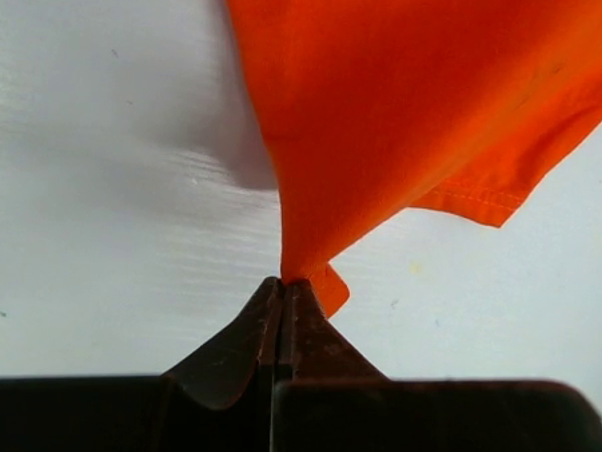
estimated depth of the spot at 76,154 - 168mm.
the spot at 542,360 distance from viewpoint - 333mm.
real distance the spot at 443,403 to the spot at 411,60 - 168mm.
